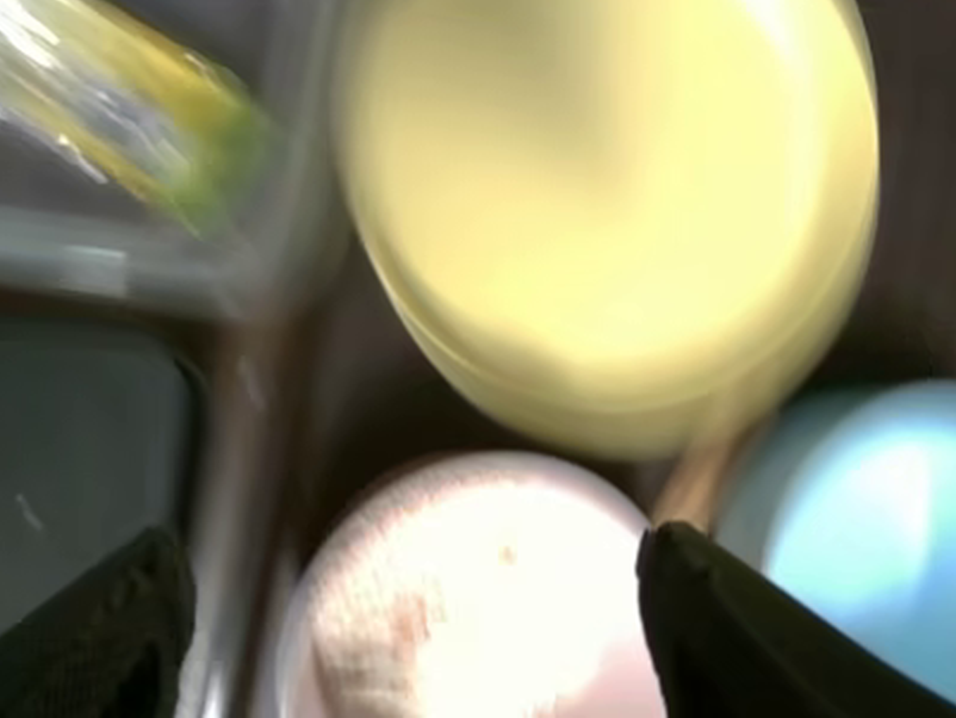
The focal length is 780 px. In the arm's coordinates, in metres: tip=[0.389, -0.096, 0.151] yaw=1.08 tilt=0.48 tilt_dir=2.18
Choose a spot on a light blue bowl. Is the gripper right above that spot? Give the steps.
Light blue bowl: pixel (897, 504)
Where the gripper would land: (292, 379)
Error right in the image: about 0.230 m
Error up in the image: about -0.052 m
Image right, in the arm's axes = (cos(yaw), sin(yaw)) = (cos(1.08), sin(1.08)) = (0.471, 0.882)
Image up, in the arm's axes = (-sin(yaw), cos(yaw)) = (-0.882, 0.471)
Move = error right * image right + error up * image up = 0.230 * (0.471, 0.882) + (-0.052) * (-0.882, 0.471) = (0.154, 0.178) m
New position = tip + move = (0.389, -0.096) + (0.154, 0.178) = (0.543, 0.082) m
Length of the move = sqrt(0.154^2 + 0.178^2) = 0.235 m
Lined up (within 0.02 m)? 0.235 >= 0.02, so no
